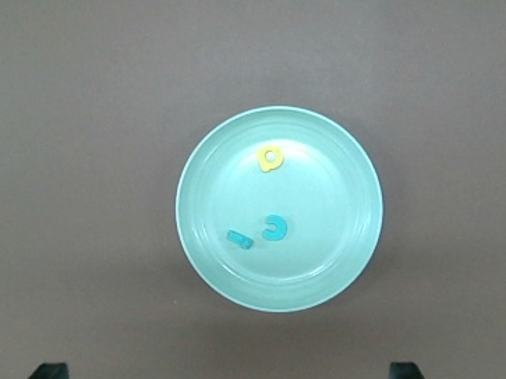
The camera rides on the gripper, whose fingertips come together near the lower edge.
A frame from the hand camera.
Counting only the direction the gripper points, the green plate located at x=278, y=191 is ahead of the jaw tips by 0.374 m.
The lateral and vertical move bringing the gripper in line with the green plate is 0.023 m right and 0.009 m up.
